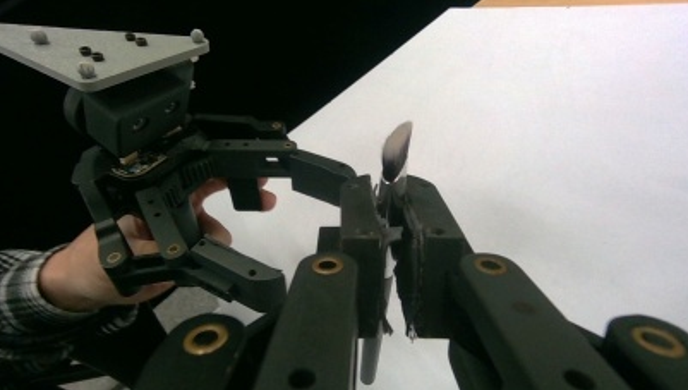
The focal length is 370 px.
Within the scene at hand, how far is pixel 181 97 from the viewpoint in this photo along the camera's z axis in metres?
0.206

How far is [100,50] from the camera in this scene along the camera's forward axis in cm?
17.8

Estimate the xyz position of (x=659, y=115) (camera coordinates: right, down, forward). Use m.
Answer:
(0.230, -0.058, 0.265)

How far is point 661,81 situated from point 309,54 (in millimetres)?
904

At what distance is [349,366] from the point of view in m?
0.049

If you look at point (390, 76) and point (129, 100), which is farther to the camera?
point (390, 76)

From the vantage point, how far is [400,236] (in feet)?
0.297

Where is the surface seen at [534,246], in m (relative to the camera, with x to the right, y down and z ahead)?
(0.125, 0.034, 0.243)

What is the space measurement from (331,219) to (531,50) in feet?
0.926

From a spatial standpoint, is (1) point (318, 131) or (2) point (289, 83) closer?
(1) point (318, 131)

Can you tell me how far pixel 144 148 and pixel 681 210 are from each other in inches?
12.12

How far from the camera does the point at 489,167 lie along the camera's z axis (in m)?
0.311

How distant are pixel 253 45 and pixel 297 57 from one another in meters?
0.127

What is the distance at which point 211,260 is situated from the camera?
0.151 m

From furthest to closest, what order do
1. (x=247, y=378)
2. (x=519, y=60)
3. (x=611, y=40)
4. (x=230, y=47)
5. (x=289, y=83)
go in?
(x=289, y=83)
(x=230, y=47)
(x=519, y=60)
(x=611, y=40)
(x=247, y=378)

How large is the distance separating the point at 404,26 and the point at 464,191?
100.9 centimetres

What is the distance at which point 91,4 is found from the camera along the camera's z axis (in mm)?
823

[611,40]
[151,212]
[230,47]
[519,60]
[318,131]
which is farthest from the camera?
[230,47]

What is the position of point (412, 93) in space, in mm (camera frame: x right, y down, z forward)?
(84, -124, 452)

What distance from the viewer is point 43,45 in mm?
173

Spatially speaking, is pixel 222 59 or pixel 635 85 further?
pixel 222 59

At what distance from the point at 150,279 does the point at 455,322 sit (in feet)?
0.422

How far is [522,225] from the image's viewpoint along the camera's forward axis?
0.258 meters
